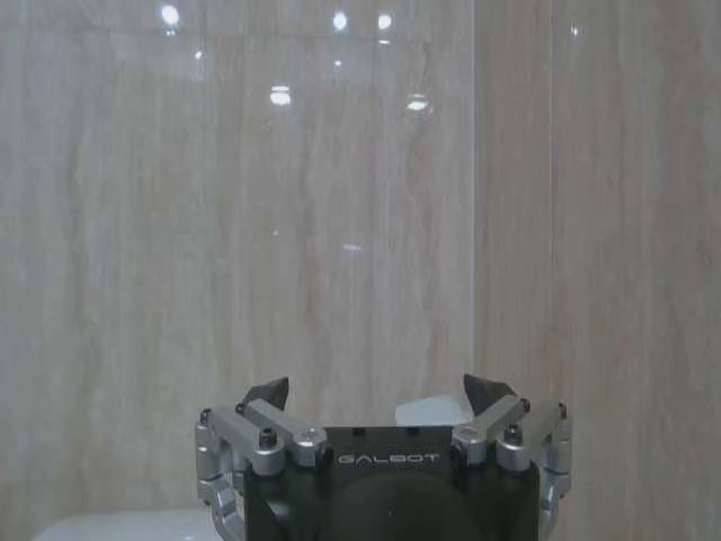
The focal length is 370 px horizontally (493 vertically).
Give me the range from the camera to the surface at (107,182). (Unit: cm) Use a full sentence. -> The range from the camera to the surface at (107,182) is 65 centimeters.
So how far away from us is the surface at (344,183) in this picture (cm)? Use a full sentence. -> From the viewpoint of this photo, the surface at (344,183) is 66 centimeters away.
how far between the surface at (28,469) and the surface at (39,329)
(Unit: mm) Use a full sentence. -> The 3D distance between the surface at (28,469) and the surface at (39,329) comes to 186 millimeters.
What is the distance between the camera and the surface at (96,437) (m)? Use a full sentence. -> The surface at (96,437) lies at roughly 0.65 meters from the camera.
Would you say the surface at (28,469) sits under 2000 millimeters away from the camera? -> Yes.
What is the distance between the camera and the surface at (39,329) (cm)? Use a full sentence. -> In camera coordinates, the surface at (39,329) has a depth of 65 centimeters.
